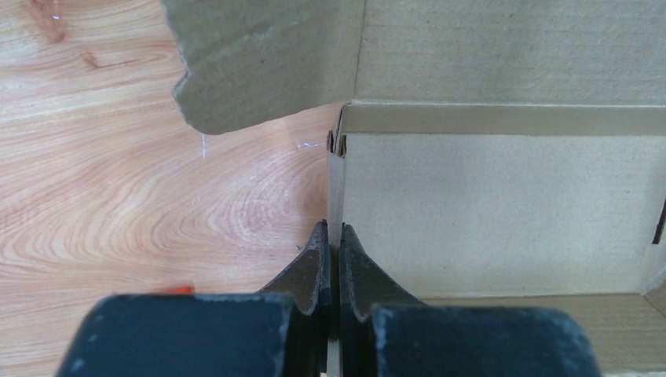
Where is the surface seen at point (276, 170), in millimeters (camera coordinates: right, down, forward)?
(-33, -11, 178)

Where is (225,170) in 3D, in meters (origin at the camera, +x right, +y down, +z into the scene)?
(-0.059, -0.011, 0.176)

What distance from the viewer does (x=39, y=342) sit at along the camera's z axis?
7.06 inches

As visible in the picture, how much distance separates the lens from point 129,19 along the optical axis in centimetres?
16.9

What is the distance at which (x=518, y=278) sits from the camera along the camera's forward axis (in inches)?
7.21

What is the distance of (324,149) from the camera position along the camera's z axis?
17.8 centimetres

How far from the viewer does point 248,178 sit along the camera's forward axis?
0.582 feet

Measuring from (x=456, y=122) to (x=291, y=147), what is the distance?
0.082m

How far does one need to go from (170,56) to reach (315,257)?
0.136 meters

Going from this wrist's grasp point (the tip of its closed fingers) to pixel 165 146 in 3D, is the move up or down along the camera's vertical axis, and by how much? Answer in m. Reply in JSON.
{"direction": "up", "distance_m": 0.041}

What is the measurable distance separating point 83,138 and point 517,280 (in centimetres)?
24.0

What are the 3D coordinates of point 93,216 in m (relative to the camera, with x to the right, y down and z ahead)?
(-0.129, 0.013, 0.175)

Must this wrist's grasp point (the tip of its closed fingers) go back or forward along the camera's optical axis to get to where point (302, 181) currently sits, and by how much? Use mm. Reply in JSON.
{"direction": "forward", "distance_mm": 29}

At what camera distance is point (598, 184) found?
0.174 metres

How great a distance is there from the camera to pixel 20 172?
172 mm

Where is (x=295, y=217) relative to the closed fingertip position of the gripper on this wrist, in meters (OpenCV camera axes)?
(-0.022, -0.004, 0.030)

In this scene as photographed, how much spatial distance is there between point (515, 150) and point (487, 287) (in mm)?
75

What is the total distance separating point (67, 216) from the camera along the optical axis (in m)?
0.175

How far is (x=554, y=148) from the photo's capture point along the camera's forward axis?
0.168 meters

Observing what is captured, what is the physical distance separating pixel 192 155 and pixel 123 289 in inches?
3.18

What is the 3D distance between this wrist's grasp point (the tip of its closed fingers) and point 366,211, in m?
0.026

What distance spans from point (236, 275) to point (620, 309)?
20.6 cm
